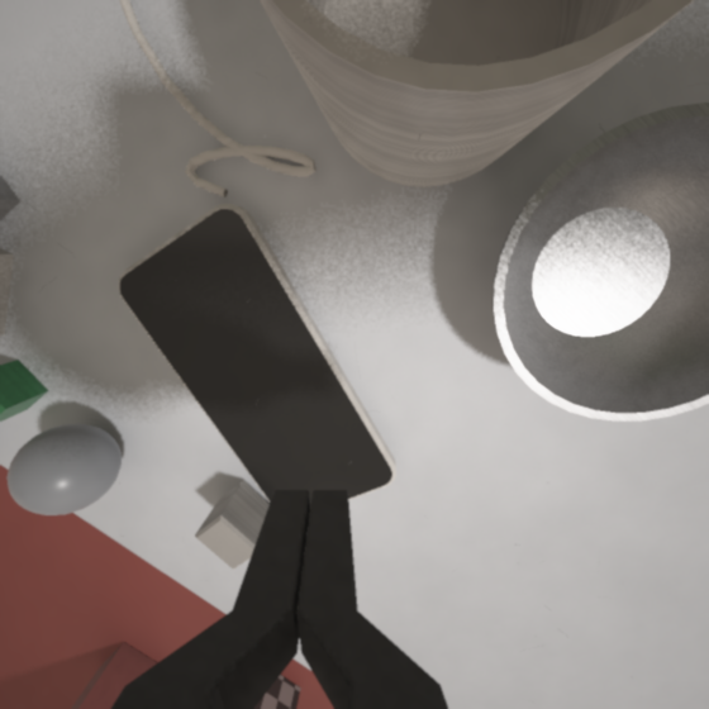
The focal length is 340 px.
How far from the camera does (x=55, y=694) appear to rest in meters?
1.46

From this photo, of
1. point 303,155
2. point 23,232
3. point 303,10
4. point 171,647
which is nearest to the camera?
point 303,10

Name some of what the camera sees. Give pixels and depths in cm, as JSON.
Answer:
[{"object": "phone", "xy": [256, 358], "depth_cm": 15.2}, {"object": "ball", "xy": [63, 469], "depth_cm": 15.0}, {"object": "cube", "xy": [18, 389], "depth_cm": 16.9}, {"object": "bowl", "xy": [615, 274], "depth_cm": 12.8}, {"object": "block", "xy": [234, 524], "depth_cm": 16.2}]

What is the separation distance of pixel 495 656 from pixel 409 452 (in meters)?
0.15

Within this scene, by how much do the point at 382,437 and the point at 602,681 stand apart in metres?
0.21

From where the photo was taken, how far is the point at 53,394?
18.1cm

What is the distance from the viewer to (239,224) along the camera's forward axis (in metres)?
0.13

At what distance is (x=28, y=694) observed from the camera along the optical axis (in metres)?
1.48

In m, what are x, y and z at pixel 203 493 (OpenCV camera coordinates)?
(-0.086, 0.079, 0.191)

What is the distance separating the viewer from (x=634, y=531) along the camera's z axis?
167 mm

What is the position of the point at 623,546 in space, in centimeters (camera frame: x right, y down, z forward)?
(13.7, 9.7, 17.1)

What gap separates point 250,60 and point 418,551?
238mm

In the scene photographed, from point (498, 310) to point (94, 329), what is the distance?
0.602 feet

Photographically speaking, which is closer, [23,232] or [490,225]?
[490,225]

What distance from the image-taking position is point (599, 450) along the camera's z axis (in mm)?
156

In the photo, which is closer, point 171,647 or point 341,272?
point 341,272

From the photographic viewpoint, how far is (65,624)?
128.8 centimetres

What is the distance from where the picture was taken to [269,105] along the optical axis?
12.7 centimetres
